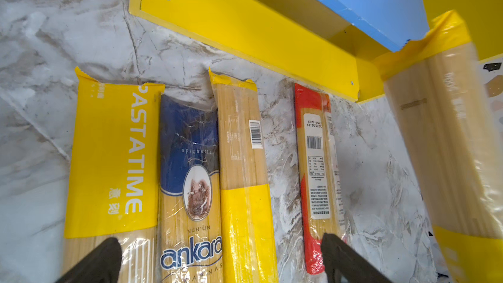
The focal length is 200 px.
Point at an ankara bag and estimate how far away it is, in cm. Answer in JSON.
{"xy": [188, 182], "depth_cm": 22.0}
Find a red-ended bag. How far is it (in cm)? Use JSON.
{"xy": [317, 169], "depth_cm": 33.5}
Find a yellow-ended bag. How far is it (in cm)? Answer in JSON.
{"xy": [242, 182], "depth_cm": 25.8}
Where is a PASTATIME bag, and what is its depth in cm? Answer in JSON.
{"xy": [113, 159], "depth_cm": 19.5}
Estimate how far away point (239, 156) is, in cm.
26.2
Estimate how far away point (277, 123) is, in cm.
34.6
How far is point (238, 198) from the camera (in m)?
0.25
